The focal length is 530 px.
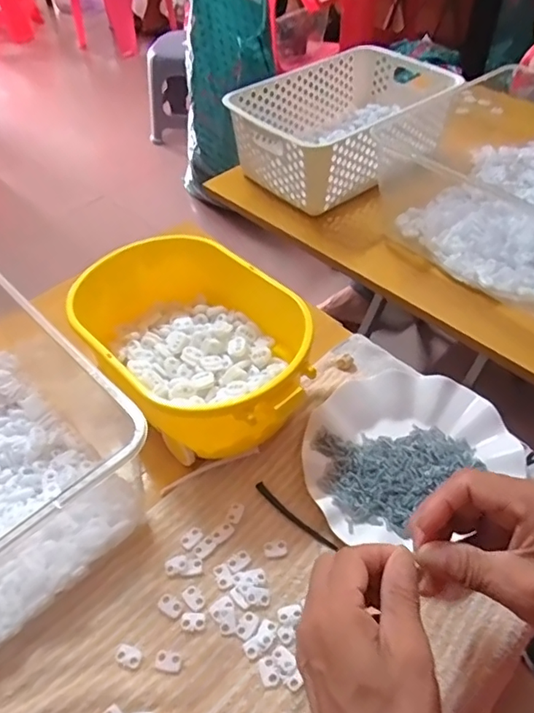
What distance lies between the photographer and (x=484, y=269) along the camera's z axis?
0.621m

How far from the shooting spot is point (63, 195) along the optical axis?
1867 mm

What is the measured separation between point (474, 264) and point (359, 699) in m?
0.504

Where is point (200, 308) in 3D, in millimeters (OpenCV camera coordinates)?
(-71, -51, 566)

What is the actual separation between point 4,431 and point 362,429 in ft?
1.097

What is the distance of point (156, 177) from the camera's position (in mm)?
1909

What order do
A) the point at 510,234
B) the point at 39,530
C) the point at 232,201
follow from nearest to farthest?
the point at 39,530, the point at 510,234, the point at 232,201

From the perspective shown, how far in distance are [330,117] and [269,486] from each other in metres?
0.666

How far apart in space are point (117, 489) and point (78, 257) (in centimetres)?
156.6

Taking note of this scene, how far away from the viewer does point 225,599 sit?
40.4 centimetres

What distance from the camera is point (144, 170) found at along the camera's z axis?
193.7 cm

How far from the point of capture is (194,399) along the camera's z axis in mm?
492

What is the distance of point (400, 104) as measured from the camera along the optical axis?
2.828 feet

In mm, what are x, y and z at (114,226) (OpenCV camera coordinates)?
(-515, -439, 1793)

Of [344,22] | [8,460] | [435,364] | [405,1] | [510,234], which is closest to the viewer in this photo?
[8,460]

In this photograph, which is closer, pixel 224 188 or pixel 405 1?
pixel 224 188

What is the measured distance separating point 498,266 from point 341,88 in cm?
44.4

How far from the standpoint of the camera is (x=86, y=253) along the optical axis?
5.995 feet

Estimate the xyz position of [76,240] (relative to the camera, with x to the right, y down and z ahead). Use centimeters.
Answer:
(-64.9, -39.4, 181.1)

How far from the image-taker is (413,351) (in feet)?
3.833

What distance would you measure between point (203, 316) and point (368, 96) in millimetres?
565

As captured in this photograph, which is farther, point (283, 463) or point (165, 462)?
point (165, 462)
